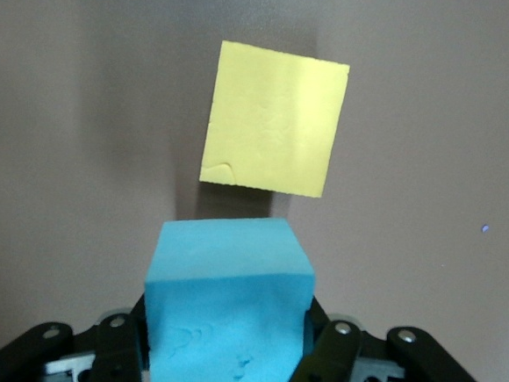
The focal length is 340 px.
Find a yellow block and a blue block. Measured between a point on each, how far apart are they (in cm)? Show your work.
Yellow block: pixel (274, 118), depth ≈ 15.6 cm
Blue block: pixel (227, 299), depth ≈ 11.6 cm
Gap across the image ≈ 7.1 cm
Depth gap = 15.6 - 11.6 = 4.0 cm
Straight-line distance = √(gap across the image² + depth gap²) = √(7.1² + 4.0²) = 8.1 cm
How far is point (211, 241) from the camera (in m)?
0.141
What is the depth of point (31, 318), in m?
0.229
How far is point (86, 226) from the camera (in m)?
0.220
